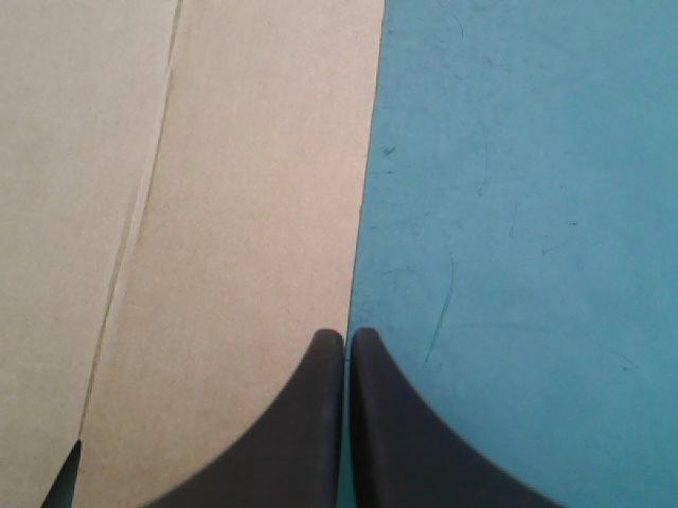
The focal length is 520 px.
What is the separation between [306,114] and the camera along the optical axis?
23.8 centimetres

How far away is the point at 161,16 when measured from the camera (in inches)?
9.88

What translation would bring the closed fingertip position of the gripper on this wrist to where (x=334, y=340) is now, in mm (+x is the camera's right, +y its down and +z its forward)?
(-2, -9, -12)

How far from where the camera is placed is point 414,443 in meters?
0.074

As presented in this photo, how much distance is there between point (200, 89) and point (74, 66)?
59 millimetres

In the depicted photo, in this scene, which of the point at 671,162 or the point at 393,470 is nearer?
the point at 393,470

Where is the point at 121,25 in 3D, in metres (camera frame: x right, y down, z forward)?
(-0.102, -0.096, 0.250)

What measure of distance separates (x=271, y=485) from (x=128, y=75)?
0.222 m

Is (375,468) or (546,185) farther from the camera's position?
(546,185)

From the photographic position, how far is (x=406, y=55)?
0.814 feet

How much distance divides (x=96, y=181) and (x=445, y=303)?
156 mm

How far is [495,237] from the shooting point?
223 millimetres

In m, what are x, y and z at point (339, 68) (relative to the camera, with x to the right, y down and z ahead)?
(0.001, -0.076, 0.248)

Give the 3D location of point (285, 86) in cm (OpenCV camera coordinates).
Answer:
(-2.4, -6.7, 24.4)

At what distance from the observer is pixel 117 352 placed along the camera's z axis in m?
0.203

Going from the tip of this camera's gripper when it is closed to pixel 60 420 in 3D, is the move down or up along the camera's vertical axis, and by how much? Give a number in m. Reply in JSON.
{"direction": "down", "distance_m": 0.039}

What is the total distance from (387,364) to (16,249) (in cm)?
18.3

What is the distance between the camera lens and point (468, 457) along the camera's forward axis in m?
0.071

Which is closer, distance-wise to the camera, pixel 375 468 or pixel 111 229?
pixel 375 468

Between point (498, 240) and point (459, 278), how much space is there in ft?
0.079

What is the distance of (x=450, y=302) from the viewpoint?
215 mm

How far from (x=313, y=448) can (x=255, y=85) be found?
19.8cm

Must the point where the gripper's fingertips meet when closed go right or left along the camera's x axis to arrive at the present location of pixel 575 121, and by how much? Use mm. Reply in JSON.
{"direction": "right", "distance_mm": 105}

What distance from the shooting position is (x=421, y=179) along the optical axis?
9.00 inches

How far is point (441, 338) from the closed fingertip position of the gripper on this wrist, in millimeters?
97
